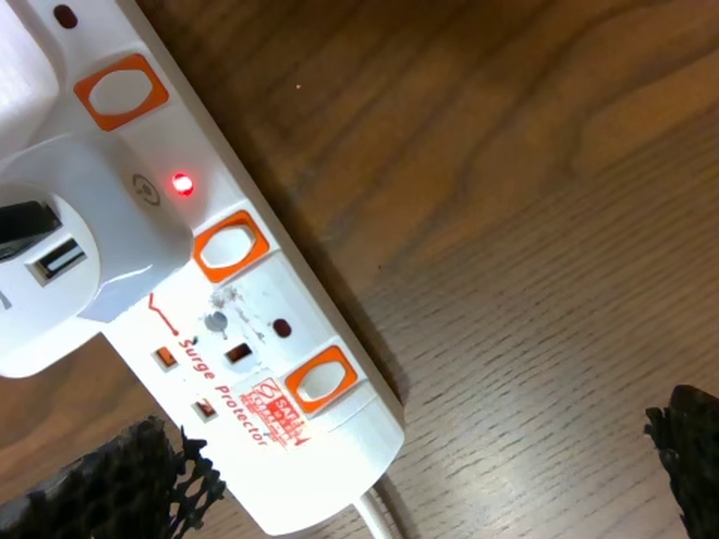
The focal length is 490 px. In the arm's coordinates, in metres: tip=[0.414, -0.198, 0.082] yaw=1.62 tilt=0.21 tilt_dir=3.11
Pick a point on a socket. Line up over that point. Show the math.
Socket: pixel (247, 322)
Where the gripper would land: (396, 310)
Gap right in the picture: about -0.047 m
Gap up in the picture: about 0.003 m
Picture right, in the arm's axes = (cos(yaw), sin(yaw)) = (cos(1.62), sin(1.62)) = (-0.049, 0.999)
Picture up, in the arm's axes = (-sin(yaw), cos(yaw)) = (-0.999, -0.049)
Move = gap right * picture right + gap up * picture up = -0.047 * (-0.049, 0.999) + 0.003 * (-0.999, -0.049) = (-0.001, -0.047) m
Target = tip + move = (0.414, -0.198) + (-0.001, -0.047) = (0.413, -0.245) m
Length of the move = sqrt((-0.001)^2 + (-0.047)^2) = 0.047 m
Lined up to begin with (within 0.02 m)? 0.047 >= 0.02, so no
